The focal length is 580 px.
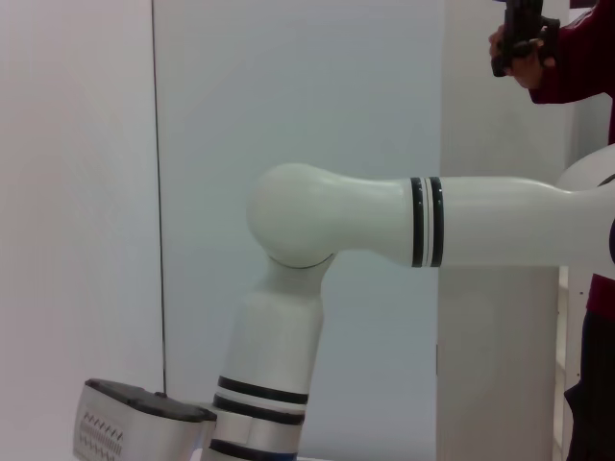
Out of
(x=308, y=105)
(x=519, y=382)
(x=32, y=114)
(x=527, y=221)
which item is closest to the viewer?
(x=527, y=221)

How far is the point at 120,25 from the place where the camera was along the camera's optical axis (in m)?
0.715

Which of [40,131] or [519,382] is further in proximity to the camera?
[519,382]

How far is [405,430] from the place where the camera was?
0.771 meters

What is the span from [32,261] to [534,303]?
1.243 metres

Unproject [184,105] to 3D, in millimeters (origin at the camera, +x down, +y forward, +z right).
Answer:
(-172, 787, -157)

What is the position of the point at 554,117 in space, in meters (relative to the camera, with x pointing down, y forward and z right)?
(-0.313, 1.597, 0.686)

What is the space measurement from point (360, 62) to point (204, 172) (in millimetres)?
252

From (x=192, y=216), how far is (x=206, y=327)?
0.510ft

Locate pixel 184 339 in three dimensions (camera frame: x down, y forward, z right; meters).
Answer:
(0.150, 0.823, -0.163)

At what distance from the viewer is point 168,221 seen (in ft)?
2.646

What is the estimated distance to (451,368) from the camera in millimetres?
1493

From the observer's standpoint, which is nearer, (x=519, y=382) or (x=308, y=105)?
(x=308, y=105)

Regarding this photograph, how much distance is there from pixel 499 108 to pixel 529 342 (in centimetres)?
63.1

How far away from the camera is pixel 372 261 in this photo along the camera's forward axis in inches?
30.05

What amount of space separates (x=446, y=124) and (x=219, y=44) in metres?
0.981

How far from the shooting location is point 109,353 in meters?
0.701

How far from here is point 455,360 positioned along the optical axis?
4.881 feet

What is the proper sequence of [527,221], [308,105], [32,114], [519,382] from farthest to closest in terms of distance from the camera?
[519,382], [308,105], [32,114], [527,221]

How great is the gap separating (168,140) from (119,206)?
0.422 feet

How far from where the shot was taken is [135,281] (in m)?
0.754

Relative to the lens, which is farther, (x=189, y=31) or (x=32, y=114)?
(x=189, y=31)

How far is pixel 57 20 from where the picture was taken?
609 mm
